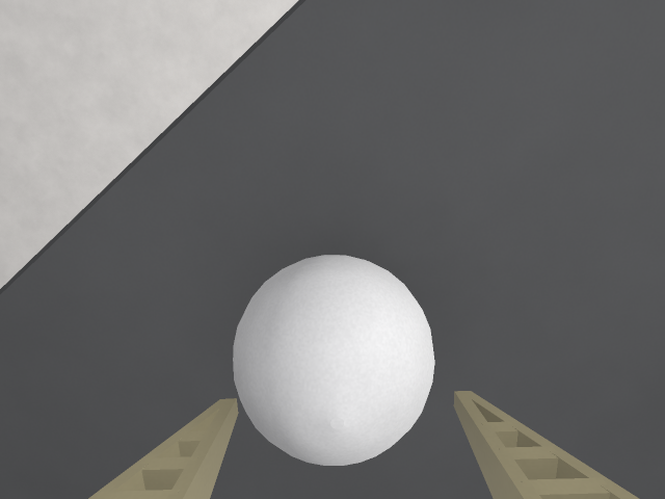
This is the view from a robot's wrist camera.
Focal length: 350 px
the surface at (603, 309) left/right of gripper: Right.
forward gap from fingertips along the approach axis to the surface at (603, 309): 4 cm.
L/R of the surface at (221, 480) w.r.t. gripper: Left.
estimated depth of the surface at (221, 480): 15 cm.
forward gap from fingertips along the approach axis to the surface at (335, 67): 3 cm.
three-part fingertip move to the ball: Left: 0 cm, up: 3 cm and back: 2 cm.
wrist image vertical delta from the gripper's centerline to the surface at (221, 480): Down: 6 cm.
